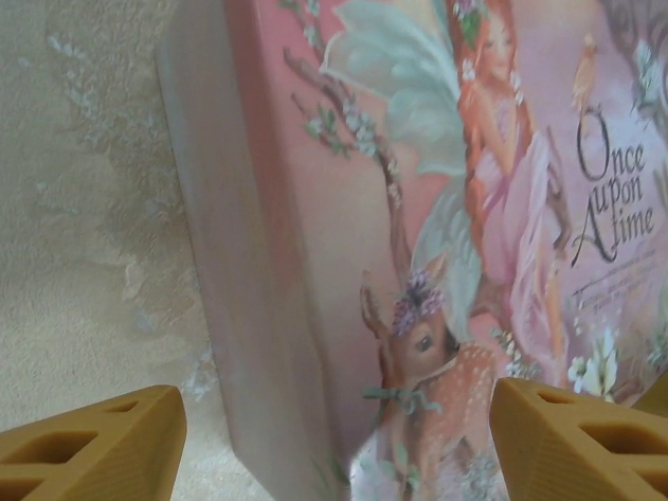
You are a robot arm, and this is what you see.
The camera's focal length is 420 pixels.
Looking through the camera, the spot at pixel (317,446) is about 9.2 cm away.
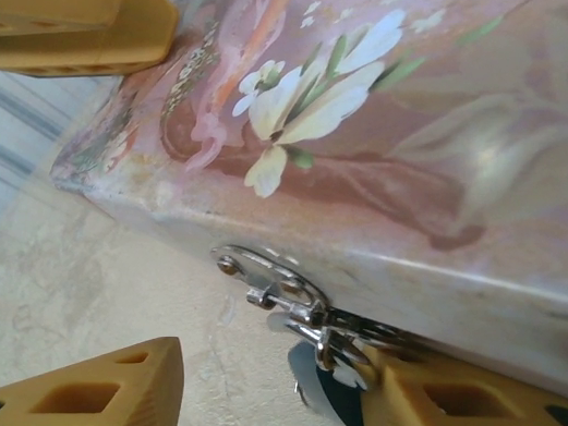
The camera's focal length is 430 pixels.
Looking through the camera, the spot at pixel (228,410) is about 15.1 cm away.
